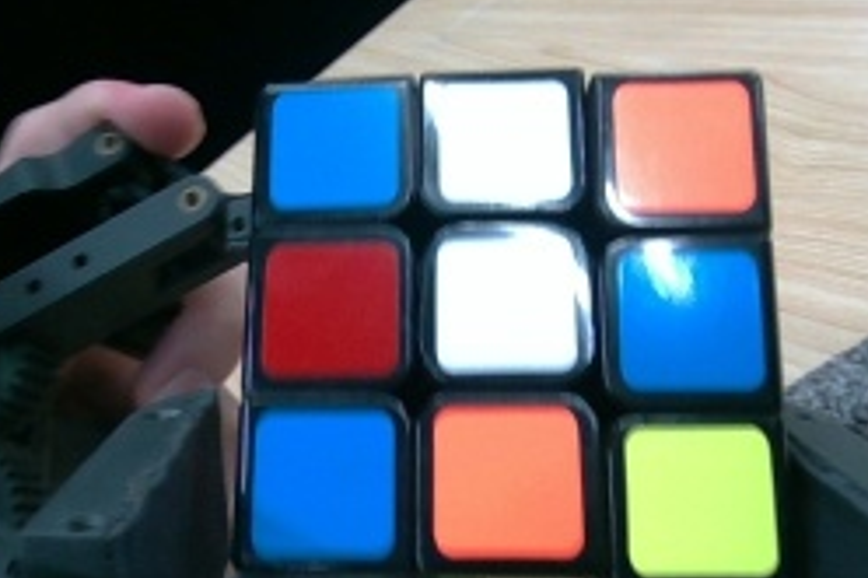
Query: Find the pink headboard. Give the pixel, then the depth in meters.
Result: I can't see the pink headboard here.
